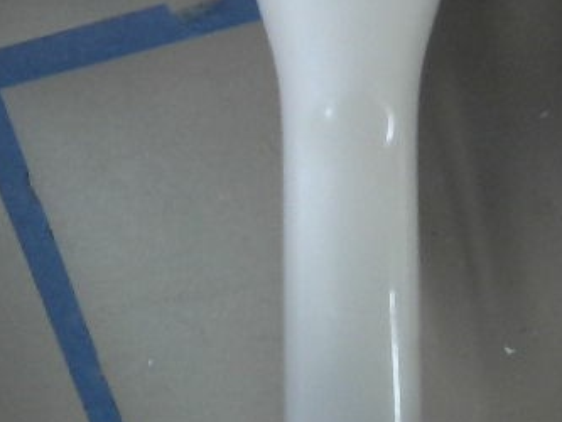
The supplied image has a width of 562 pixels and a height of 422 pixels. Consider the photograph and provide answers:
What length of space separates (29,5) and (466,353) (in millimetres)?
154

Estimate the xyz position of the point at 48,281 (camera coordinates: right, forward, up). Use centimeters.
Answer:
(-6.7, 22.5, -2.0)

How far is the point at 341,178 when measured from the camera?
0.127m

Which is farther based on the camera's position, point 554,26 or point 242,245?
point 242,245

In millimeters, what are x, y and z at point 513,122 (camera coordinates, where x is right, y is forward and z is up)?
(61, 207, 23)

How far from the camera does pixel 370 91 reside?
126 mm

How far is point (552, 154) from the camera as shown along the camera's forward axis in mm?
209

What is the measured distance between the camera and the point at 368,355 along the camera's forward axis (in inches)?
4.98

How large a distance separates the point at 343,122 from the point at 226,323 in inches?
4.51

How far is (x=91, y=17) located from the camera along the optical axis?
0.202 m

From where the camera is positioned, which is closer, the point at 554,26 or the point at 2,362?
the point at 554,26

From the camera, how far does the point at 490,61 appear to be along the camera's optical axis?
0.662 feet

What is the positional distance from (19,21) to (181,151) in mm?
53

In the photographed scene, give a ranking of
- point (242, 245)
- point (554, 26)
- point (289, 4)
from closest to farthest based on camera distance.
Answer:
point (289, 4), point (554, 26), point (242, 245)

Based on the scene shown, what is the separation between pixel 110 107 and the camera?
0.685 ft

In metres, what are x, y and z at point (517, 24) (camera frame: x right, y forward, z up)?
(0.060, 0.199, 0.047)

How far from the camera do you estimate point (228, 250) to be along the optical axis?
0.724 ft

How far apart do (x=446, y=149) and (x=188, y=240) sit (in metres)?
0.075

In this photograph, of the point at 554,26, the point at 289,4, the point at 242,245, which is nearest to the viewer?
the point at 289,4

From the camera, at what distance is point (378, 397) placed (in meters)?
0.127

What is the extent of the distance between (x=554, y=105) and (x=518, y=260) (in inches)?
1.73

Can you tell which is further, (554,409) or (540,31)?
(554,409)

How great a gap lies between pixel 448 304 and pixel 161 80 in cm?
10.1
